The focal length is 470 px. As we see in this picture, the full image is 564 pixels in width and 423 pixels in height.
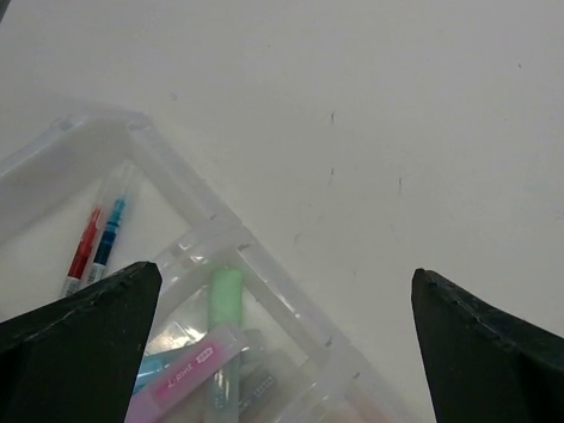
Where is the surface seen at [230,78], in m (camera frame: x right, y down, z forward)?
(-0.047, -0.120, 0.430)

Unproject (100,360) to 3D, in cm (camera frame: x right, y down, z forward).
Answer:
(-4.3, 3.5, 11.2)

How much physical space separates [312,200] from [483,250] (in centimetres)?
16.3

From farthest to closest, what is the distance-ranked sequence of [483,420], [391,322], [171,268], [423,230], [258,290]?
[423,230] > [391,322] > [258,290] > [171,268] > [483,420]

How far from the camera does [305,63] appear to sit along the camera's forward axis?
0.448 metres

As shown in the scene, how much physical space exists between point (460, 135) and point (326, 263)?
19.0 cm

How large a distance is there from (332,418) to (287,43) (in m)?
0.335

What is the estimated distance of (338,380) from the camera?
29.3 cm

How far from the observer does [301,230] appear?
15.53 inches

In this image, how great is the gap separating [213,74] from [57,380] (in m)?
0.371

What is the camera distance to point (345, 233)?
15.75 inches

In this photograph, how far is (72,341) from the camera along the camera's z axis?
0.098 metres

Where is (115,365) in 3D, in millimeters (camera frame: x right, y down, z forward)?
(-42, 39, 120)

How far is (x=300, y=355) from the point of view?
358 millimetres

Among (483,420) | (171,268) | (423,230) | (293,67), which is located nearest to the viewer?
(483,420)

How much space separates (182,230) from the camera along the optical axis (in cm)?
37.7

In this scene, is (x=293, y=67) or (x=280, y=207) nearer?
(x=280, y=207)

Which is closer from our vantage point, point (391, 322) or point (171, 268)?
point (171, 268)

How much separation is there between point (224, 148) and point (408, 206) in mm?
170

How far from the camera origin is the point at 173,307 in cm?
34.0

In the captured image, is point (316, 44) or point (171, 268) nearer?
point (171, 268)

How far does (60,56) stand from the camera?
410 mm

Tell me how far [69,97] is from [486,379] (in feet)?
1.315
